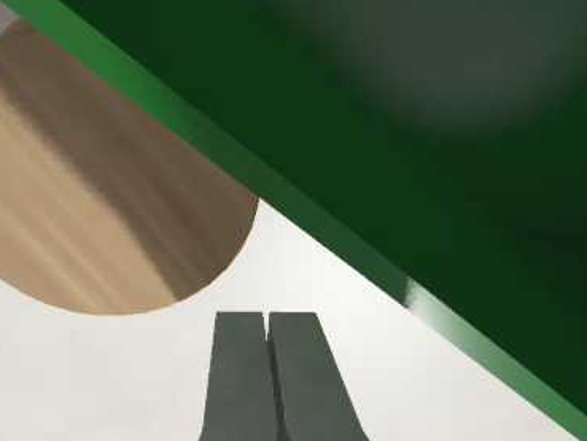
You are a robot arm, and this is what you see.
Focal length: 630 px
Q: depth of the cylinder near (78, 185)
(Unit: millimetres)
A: 96 millimetres
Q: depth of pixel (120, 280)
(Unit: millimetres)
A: 105 millimetres
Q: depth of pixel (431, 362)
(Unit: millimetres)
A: 170 millimetres
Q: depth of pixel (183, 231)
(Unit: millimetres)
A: 102 millimetres
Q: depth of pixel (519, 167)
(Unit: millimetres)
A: 141 millimetres
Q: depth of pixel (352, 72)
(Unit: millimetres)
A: 126 millimetres
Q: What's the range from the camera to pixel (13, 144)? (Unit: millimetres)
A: 91 millimetres
